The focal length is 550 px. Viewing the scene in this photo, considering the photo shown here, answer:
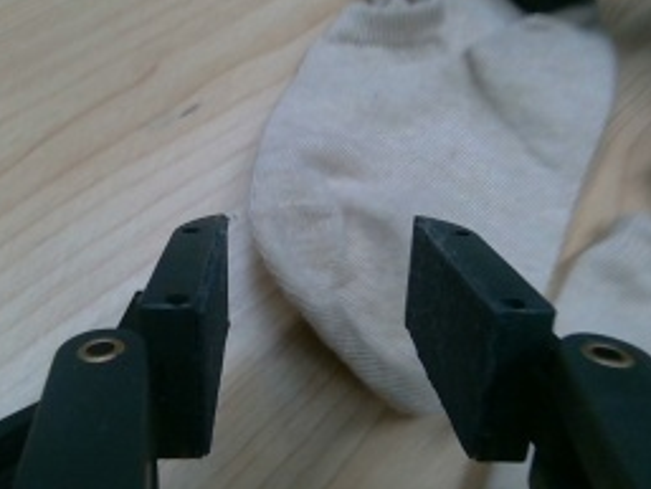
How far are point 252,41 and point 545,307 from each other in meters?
0.137

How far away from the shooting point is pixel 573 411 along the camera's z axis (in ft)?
0.210

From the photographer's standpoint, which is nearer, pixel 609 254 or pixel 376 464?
pixel 376 464

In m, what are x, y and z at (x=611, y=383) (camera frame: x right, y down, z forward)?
(0.031, 0.015, 0.065)

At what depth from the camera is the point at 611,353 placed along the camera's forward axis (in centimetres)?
7.1

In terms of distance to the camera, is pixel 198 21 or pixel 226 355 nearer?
pixel 226 355

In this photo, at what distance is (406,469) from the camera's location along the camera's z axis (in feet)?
0.381

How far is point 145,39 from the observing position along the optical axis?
6.76 inches

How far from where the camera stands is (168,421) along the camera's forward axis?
0.074 metres

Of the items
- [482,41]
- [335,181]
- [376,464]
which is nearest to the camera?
[376,464]

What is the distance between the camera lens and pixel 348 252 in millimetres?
124

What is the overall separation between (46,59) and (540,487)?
17.1 cm

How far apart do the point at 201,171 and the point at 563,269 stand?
96mm

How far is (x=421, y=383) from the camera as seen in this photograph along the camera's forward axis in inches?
4.25

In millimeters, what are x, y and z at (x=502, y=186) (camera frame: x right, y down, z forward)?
(45, -15, 145)

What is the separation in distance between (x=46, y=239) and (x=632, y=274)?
144mm

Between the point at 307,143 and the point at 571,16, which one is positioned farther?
the point at 571,16

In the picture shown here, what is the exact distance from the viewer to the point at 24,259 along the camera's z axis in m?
0.129

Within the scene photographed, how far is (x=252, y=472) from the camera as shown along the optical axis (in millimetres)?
112

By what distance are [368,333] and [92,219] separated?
0.256 feet

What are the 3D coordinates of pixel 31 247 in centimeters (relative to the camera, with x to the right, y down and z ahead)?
(-7.4, 0.1, 13.0)

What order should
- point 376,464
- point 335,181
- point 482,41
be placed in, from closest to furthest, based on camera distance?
point 376,464
point 335,181
point 482,41
